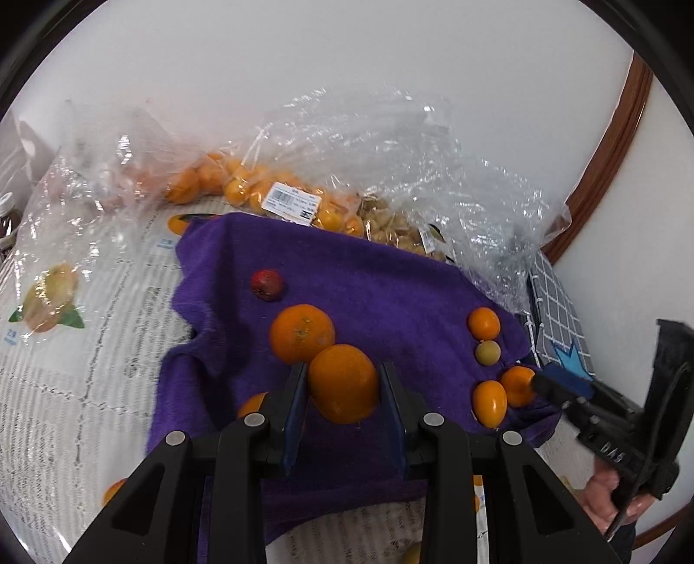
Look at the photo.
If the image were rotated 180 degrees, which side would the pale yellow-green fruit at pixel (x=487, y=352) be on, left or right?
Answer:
left
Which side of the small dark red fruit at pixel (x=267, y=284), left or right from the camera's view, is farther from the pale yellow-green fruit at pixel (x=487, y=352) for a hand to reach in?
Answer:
left
